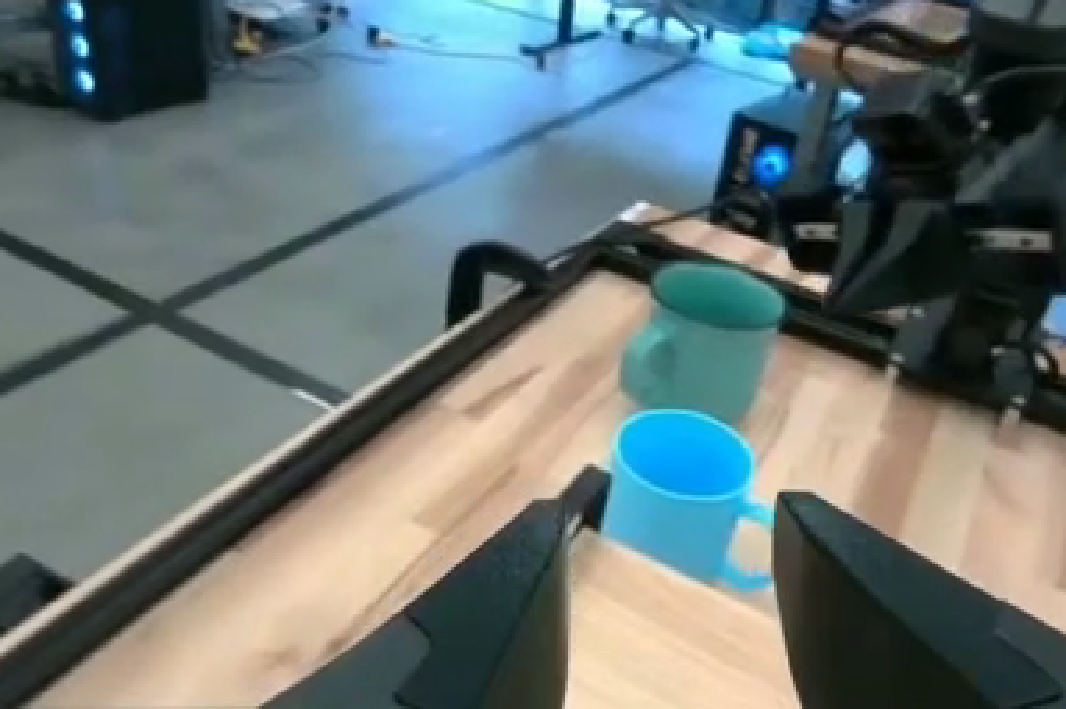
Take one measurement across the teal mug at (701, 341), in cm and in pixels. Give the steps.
Actual span ≈ 10.1 cm
Opposite edges: (649, 323), (767, 365)
Span in the image = sqrt((767 - 649)^2 + (365 - 323)^2) = 125 px
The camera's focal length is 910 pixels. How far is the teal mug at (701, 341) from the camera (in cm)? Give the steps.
Distance from the camera = focal length * actual span / span in the image = 910 * 10.1 / 125 = 73.5 cm
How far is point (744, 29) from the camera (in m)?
4.961
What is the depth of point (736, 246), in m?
1.018
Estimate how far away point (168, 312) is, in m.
2.266
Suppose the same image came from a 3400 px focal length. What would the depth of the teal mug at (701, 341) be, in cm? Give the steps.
Distance from the camera = focal length * actual span / span in the image = 3400 * 10.1 / 125 = 274.7 cm
